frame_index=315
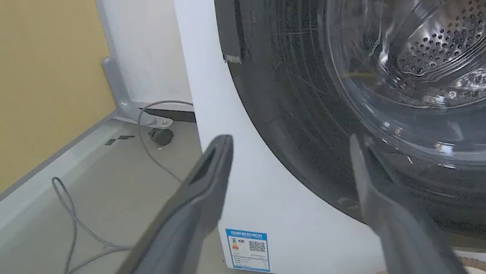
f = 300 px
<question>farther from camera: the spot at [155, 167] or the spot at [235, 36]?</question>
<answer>The spot at [155, 167]</answer>
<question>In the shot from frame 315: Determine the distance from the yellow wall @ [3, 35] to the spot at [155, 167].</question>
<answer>~45.4 centimetres</answer>
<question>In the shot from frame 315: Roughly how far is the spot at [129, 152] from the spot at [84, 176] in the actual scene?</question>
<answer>~13.6 centimetres</answer>
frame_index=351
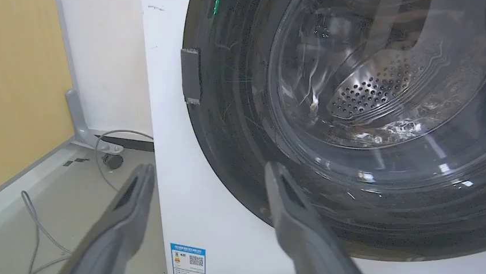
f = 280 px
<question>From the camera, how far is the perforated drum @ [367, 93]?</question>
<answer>~39.2 centimetres</answer>
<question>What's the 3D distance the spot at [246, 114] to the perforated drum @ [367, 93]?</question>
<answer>~16.7 centimetres</answer>
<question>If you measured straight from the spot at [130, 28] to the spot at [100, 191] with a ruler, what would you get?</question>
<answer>~52.4 centimetres</answer>
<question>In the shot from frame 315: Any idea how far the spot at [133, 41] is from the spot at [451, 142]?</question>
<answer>~92.7 centimetres</answer>
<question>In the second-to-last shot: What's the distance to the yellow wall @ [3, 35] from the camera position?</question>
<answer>~70.3 centimetres</answer>
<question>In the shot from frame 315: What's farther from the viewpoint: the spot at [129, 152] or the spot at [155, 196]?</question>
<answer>The spot at [129, 152]</answer>
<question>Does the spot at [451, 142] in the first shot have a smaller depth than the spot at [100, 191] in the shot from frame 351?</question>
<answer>Yes</answer>
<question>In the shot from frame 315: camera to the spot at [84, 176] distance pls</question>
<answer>~92.2 centimetres</answer>
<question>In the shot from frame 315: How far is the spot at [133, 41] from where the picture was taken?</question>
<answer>~97.3 centimetres</answer>
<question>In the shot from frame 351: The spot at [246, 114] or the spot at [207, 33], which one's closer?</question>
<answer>The spot at [207, 33]</answer>
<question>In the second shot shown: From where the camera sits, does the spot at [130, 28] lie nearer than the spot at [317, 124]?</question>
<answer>No</answer>
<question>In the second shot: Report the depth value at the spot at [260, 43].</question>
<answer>~32.5 centimetres</answer>
